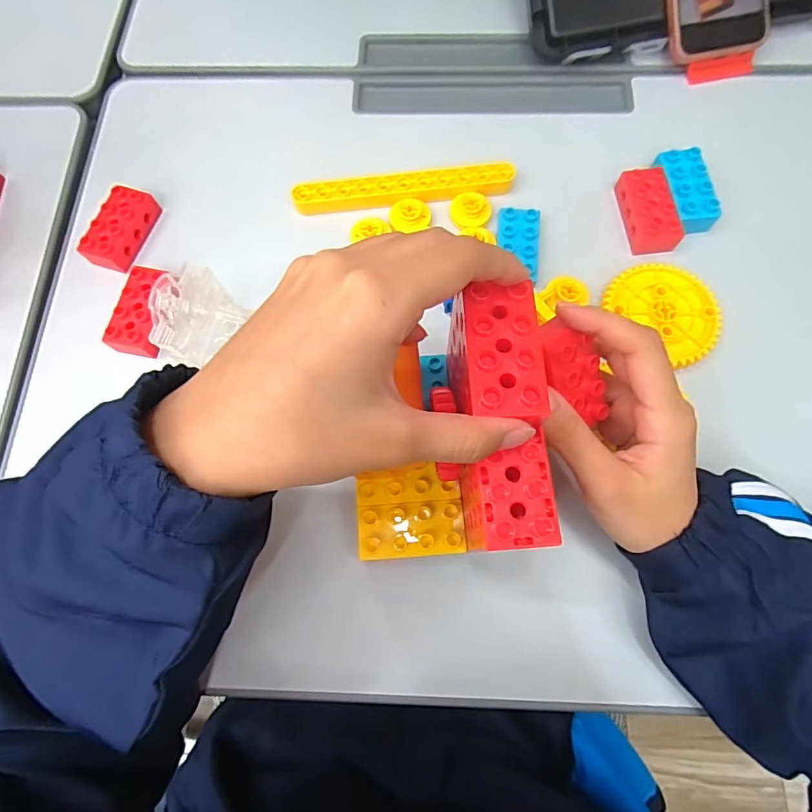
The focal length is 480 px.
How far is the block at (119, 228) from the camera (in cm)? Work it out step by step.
Endpoints: (143, 191), (98, 266)
Real span ≈ 6.8 cm
Span in the image = √((143 − 98)² + (266 − 191)²) = 87 px
Depth = focal length × real span ÷ span in the image = 480 × 6.8 ÷ 87 = 37.5 cm
